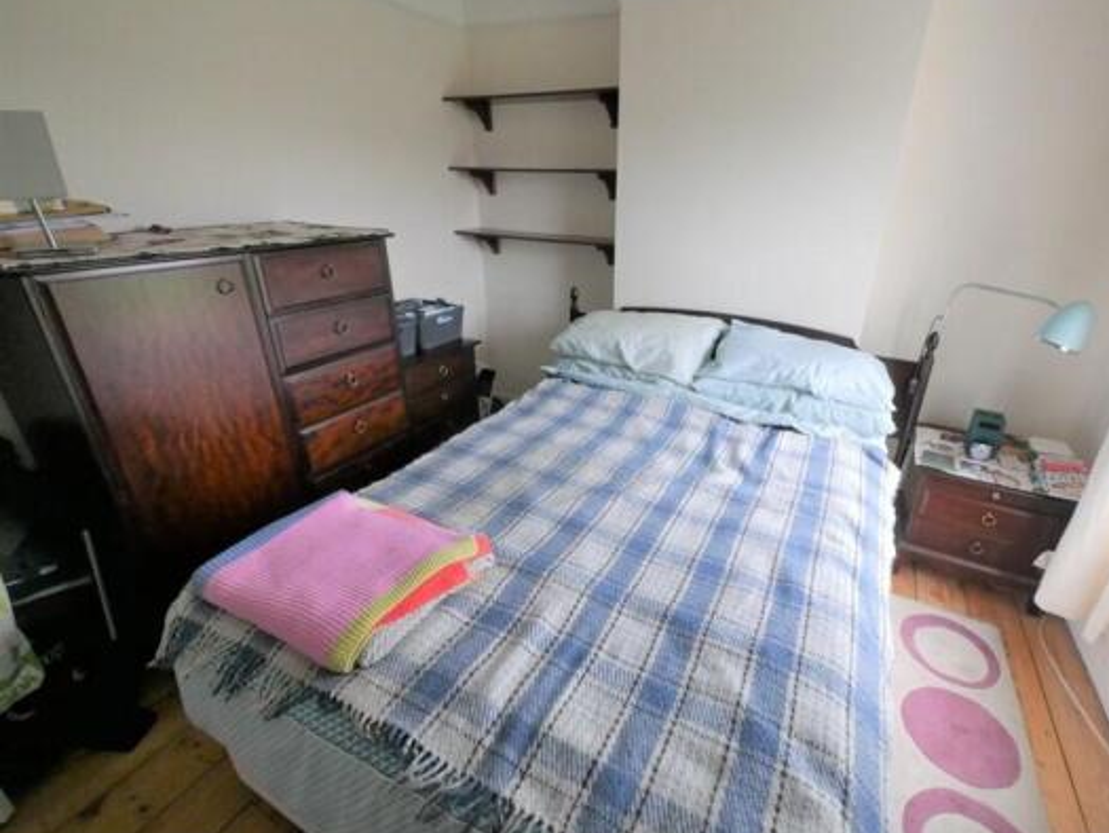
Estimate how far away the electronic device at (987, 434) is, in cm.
194.4
